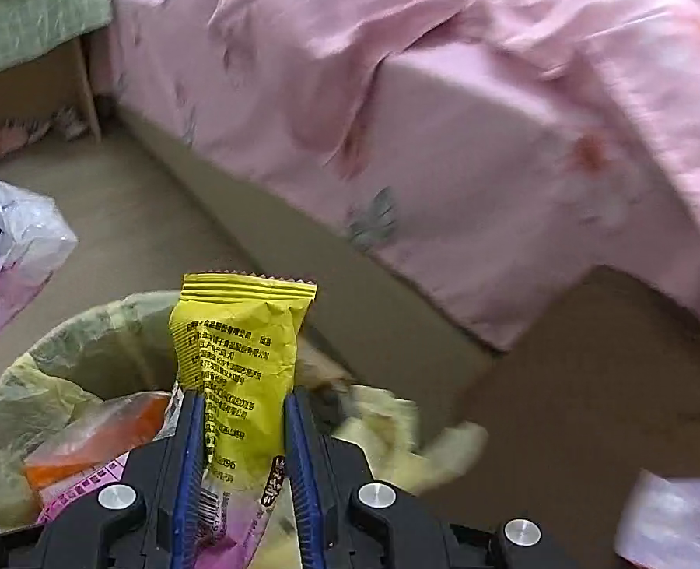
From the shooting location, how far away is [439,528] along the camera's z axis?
0.073 metres

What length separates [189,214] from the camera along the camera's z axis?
3.846 feet

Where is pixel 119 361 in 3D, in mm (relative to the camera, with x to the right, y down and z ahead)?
(-142, 49, 273)

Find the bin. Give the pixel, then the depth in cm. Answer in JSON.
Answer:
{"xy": [56, 378], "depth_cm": 24.7}

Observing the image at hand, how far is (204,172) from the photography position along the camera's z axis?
103.2 cm

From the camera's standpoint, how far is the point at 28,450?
22.3 centimetres

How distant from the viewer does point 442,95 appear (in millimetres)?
431

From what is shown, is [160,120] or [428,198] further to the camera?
[160,120]

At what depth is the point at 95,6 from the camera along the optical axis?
1.075 m

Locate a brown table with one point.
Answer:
(670, 409)

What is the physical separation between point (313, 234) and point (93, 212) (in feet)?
2.608

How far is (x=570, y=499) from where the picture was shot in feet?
0.623

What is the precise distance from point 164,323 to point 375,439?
14.5 centimetres

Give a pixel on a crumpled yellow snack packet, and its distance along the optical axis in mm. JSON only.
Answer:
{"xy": [239, 355], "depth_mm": 121}

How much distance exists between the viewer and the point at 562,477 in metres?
0.197

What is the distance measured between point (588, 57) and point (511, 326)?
0.881ft

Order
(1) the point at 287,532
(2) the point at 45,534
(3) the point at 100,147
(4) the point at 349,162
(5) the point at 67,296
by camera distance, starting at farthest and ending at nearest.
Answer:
(3) the point at 100,147, (5) the point at 67,296, (4) the point at 349,162, (1) the point at 287,532, (2) the point at 45,534

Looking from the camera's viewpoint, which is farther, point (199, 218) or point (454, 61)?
point (199, 218)

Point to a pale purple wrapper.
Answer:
[678,542]

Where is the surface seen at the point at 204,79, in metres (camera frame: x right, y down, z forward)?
(-0.266, -0.398, 0.837)

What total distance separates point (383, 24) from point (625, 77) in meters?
0.267
